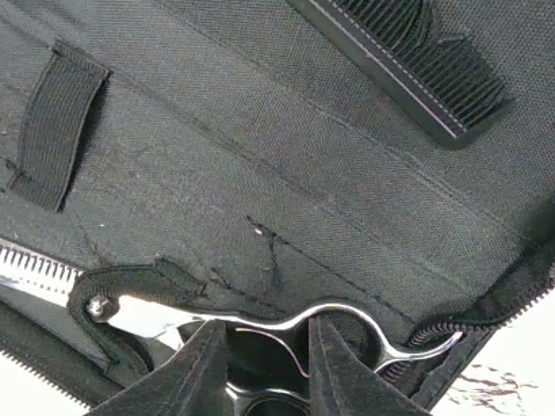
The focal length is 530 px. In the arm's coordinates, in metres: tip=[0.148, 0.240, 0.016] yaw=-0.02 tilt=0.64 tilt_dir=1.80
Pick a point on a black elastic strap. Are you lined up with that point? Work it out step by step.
Black elastic strap: at (69, 84)
Going straight down, the gripper lands at: (267, 329)
Gap right in the image ≈ -0.053 m
Gap up in the image ≈ 0.067 m
Image right, in the arm's axes = (cos(yaw), sin(yaw)) = (cos(-0.02), sin(-0.02)) = (1.000, -0.020)
Image up, in the arm's axes = (-sin(yaw), cos(yaw)) = (0.020, 1.000)
Move = gap right * image right + gap up * image up = -0.053 * (1.000, -0.020) + 0.067 * (0.020, 1.000) = (-0.052, 0.068) m
Target = tip + move = (0.148, 0.240) + (-0.052, 0.068) = (0.096, 0.308) m
Length of the move = sqrt((-0.052)^2 + 0.068^2) = 0.086 m
Lined up (within 0.02 m)? 0.086 >= 0.02, so no
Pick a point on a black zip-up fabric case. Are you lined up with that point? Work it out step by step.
Black zip-up fabric case: at (108, 100)
Going straight down, the gripper lands at: (267, 329)
Gap right in the image ≈ -0.042 m
Gap up in the image ≈ 0.062 m
Image right, in the arm's axes = (cos(yaw), sin(yaw)) = (cos(-0.02), sin(-0.02)) = (1.000, -0.020)
Image up, in the arm's axes = (-sin(yaw), cos(yaw)) = (0.020, 1.000)
Move = gap right * image right + gap up * image up = -0.042 * (1.000, -0.020) + 0.062 * (0.020, 1.000) = (-0.041, 0.063) m
Target = tip + move = (0.148, 0.240) + (-0.041, 0.063) = (0.107, 0.303) m
Length of the move = sqrt((-0.041)^2 + 0.063^2) = 0.075 m
Lined up (within 0.02 m)? 0.075 >= 0.02, so no
